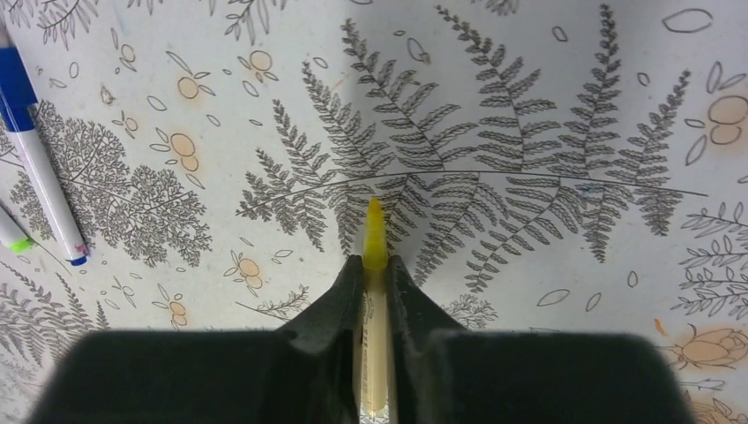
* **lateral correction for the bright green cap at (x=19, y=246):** Left.
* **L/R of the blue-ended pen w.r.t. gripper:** Left.
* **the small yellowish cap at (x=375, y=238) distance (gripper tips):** 1.6 cm.
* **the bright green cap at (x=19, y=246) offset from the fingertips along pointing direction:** 3.7 cm.
